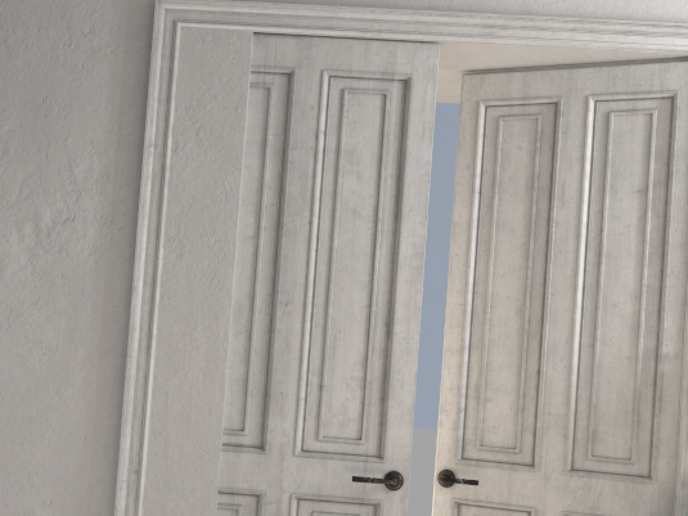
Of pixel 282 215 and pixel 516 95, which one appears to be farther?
pixel 516 95

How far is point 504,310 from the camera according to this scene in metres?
5.02

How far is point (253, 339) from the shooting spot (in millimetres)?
4750

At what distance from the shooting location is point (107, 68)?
4.89 m

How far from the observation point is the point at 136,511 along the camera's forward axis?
465cm

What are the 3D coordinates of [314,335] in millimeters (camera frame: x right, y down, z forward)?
(-124, 323, 4749)

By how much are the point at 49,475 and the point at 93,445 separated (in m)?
0.22

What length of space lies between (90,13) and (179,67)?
45cm

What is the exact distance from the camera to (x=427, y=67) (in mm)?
4845

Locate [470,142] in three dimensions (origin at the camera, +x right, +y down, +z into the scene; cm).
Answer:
(56, -52, 518)

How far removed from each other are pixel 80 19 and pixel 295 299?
150 centimetres

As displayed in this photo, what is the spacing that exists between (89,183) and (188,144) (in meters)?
0.45

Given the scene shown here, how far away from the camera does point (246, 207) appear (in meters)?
4.83

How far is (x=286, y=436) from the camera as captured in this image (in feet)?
15.4

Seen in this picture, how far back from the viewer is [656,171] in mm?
4819

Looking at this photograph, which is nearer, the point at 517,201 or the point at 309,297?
the point at 309,297

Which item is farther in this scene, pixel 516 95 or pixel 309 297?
pixel 516 95

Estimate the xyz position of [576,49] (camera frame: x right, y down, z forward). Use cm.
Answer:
(97, -86, 484)

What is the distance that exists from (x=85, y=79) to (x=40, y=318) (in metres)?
1.03

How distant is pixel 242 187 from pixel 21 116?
991 millimetres

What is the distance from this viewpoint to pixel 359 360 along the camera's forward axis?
473 cm
